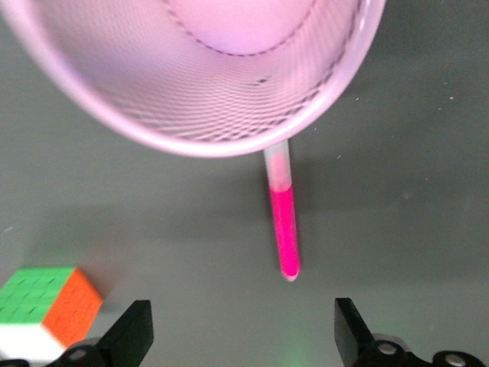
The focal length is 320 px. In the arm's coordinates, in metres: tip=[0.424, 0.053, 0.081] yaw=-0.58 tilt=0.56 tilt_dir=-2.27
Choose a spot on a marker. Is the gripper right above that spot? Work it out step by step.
Marker: at (285, 232)
Spot straight below the gripper: (258, 207)
Gap right in the picture ≈ 0.020 m
Gap up in the picture ≈ -0.017 m
Picture right, in the arm's axes = (cos(yaw), sin(yaw)) = (cos(-0.58), sin(-0.58)) = (0.836, -0.548)
Picture up, in the arm's axes = (-sin(yaw), cos(yaw)) = (0.548, 0.836)
Move = gap right · picture right + gap up · picture up = 0.020 · (0.836, -0.548) + (-0.017) · (0.548, 0.836) = (0.007, -0.025) m
New position = tip + move = (0.424, 0.053) + (0.007, -0.025) = (0.431, 0.028) m
Length of the move = √(0.007² + (-0.025)²) = 0.026 m
Lined up (within 0.02 m)? 0.026 ≥ 0.02, so no
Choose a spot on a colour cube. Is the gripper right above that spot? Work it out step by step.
Colour cube: at (48, 311)
Spot straight below the gripper: (258, 207)
Gap right in the picture ≈ -0.176 m
Gap up in the picture ≈ -0.082 m
Picture right, in the arm's axes = (cos(yaw), sin(yaw)) = (cos(-0.58), sin(-0.58)) = (0.836, -0.548)
Picture up, in the arm's axes = (-sin(yaw), cos(yaw)) = (0.548, 0.836)
Move = gap right · picture right + gap up · picture up = -0.176 · (0.836, -0.548) + (-0.082) · (0.548, 0.836) = (-0.192, 0.028) m
New position = tip + move = (0.424, 0.053) + (-0.192, 0.028) = (0.232, 0.081) m
Length of the move = √((-0.192)² + 0.028²) = 0.194 m
Lined up (within 0.02 m)? 0.194 ≥ 0.02, so no
